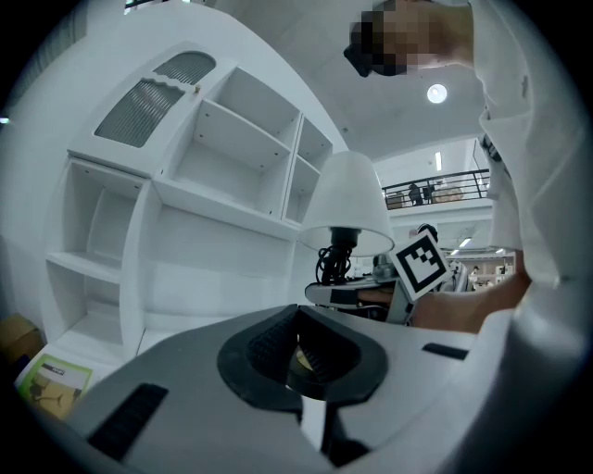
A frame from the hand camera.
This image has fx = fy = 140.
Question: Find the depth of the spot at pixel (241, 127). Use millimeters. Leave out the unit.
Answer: 437

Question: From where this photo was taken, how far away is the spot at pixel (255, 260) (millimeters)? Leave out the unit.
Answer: 694

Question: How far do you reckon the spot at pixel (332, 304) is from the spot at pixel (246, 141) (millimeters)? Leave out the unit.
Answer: 653

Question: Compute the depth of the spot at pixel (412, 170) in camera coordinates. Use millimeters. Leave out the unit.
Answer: 3925

